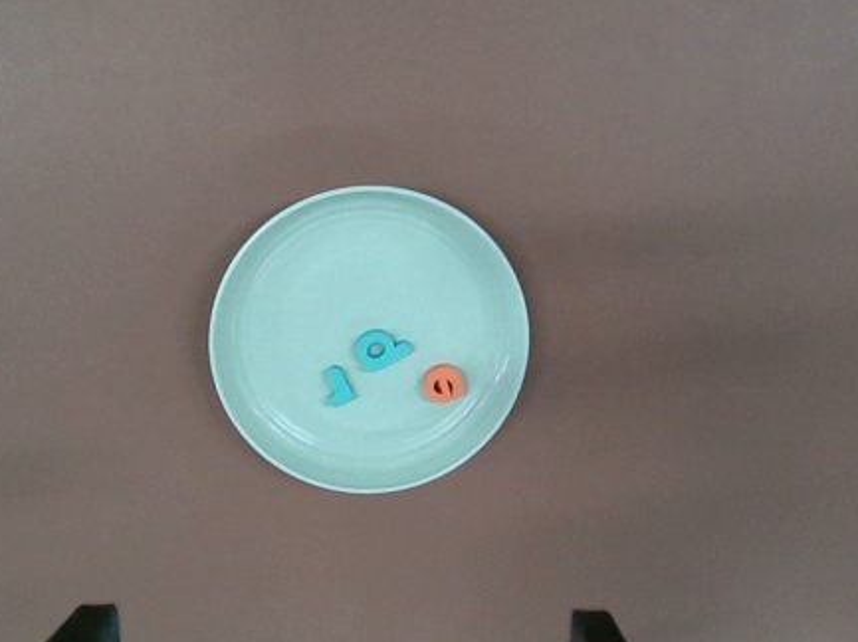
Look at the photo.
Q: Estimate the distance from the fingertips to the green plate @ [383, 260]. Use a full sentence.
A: From the end effector fingertips to the green plate it is 336 mm.
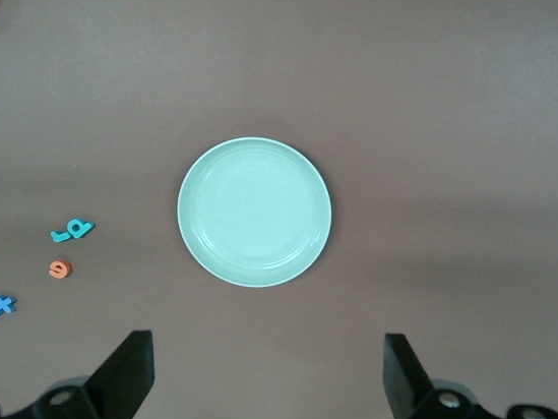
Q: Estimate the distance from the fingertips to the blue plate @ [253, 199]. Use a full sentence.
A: From the end effector fingertips to the blue plate it is 363 mm.
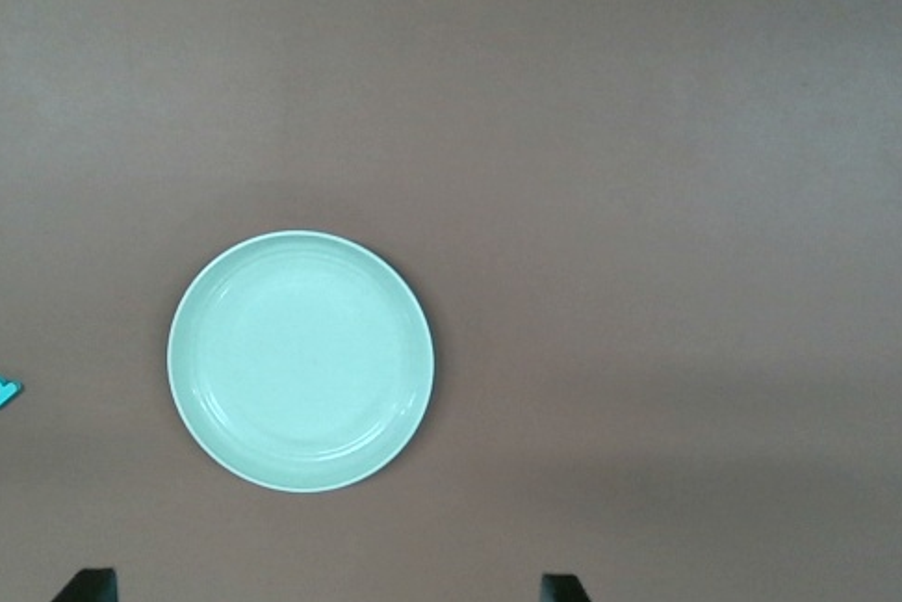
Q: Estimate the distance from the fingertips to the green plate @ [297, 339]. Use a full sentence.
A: From the end effector fingertips to the green plate it is 392 mm.
